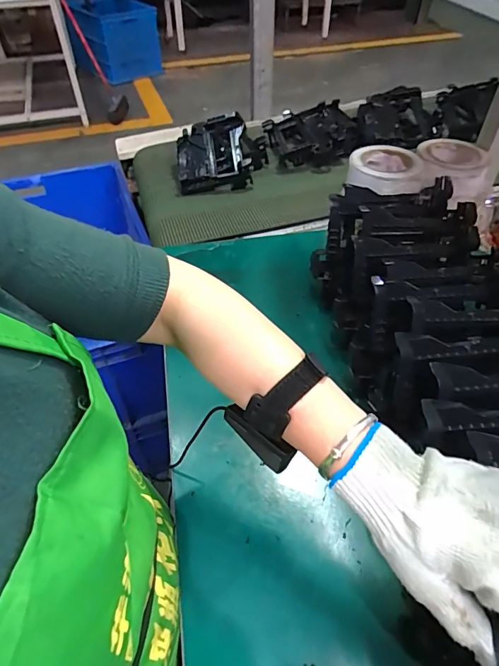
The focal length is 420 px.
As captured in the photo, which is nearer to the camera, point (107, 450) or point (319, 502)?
point (107, 450)

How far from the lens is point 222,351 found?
33.0 cm

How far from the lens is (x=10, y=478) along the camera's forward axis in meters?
0.211

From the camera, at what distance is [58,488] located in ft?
0.738

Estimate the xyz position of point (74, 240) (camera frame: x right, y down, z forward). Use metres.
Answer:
(-0.120, -0.064, 0.290)

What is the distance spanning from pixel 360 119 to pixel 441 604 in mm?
1046

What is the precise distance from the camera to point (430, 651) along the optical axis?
37.5 centimetres

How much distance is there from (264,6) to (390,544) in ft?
3.698

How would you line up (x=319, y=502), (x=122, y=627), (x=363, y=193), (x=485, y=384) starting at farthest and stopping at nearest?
(x=363, y=193) > (x=319, y=502) > (x=485, y=384) > (x=122, y=627)

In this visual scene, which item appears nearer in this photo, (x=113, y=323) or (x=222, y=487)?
(x=113, y=323)

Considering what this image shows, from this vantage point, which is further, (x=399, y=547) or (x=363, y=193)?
(x=363, y=193)

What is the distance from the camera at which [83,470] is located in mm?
239

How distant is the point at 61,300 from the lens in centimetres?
27.8

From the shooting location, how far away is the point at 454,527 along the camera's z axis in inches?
10.27

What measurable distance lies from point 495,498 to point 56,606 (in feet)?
0.846

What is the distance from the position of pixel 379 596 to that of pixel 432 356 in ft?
0.787

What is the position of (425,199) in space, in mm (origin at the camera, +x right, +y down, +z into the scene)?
(259, -198, 624)

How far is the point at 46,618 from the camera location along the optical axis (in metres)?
0.189

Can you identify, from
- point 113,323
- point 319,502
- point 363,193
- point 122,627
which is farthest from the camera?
point 363,193

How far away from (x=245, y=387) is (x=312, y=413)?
5.6 centimetres

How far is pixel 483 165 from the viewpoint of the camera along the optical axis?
2.215 feet

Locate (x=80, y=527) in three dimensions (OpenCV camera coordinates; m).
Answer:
(-0.088, 0.101, 0.220)

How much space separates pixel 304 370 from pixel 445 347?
193mm
